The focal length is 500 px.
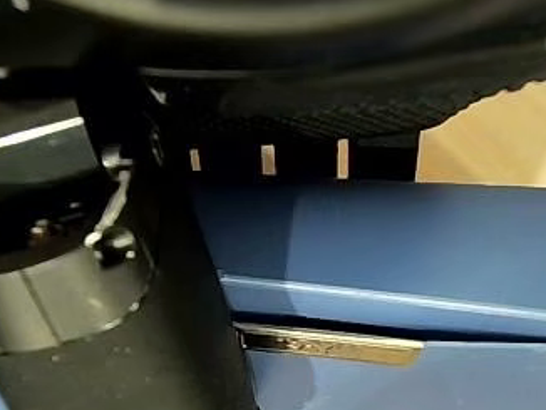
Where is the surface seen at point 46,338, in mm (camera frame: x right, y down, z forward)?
(-26, 15, 54)

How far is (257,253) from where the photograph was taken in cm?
9.0

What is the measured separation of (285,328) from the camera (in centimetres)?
9.2

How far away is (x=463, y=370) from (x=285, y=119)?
0.063 metres

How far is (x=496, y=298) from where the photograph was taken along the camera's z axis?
96mm

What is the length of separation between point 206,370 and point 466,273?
0.056 meters

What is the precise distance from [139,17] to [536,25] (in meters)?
0.042

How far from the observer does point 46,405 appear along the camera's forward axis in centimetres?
6.1

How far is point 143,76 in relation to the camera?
59 mm

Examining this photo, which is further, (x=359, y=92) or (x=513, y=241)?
(x=513, y=241)

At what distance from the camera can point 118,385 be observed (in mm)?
60

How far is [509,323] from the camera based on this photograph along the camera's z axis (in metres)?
0.096

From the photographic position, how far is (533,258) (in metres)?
0.104

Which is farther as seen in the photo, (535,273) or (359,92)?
(535,273)

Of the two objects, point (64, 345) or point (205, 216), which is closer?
point (64, 345)

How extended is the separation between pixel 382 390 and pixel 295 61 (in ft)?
0.243

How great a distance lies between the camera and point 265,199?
0.330 feet

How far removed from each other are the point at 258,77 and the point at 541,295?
0.072m

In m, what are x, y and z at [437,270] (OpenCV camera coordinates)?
(0.031, 0.013, 0.097)

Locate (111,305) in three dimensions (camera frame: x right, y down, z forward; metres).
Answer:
(-0.018, 0.011, 0.054)
